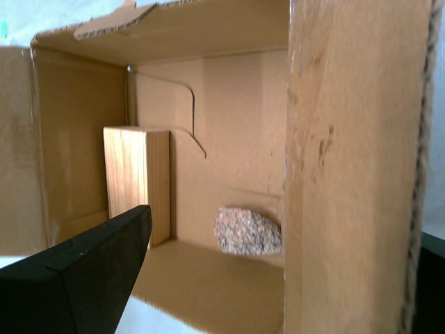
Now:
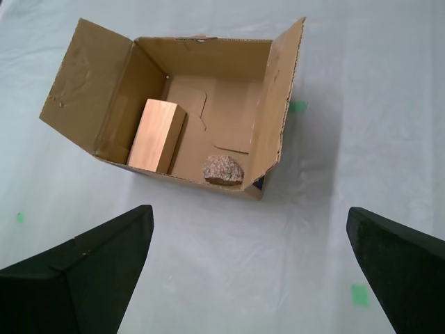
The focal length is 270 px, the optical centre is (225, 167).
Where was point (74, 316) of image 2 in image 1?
on the gripper
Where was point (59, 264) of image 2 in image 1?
on the gripper
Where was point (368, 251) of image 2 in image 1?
on the gripper
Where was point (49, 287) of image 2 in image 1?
on the gripper
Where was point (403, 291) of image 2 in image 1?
on the gripper
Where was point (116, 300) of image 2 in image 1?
on the gripper
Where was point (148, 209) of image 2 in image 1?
on the gripper
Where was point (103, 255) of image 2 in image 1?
on the gripper
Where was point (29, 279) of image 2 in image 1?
on the gripper
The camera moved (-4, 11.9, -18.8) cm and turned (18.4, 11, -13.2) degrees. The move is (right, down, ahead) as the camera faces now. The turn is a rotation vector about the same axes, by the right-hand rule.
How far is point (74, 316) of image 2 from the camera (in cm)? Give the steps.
Same point in image 1: it moves with the camera, so can't triangulate
Depth: about 6.0 cm
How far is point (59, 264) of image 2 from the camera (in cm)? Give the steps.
Same point in image 1: it moves with the camera, so can't triangulate
Depth: about 6.0 cm
